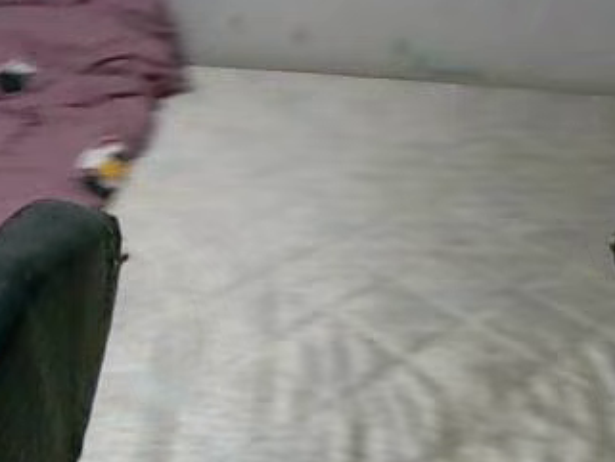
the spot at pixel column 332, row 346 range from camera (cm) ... 75
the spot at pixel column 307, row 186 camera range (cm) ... 102
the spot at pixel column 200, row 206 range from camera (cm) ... 96
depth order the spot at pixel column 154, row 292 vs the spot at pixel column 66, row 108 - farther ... spot at pixel column 66, row 108
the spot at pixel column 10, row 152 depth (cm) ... 101
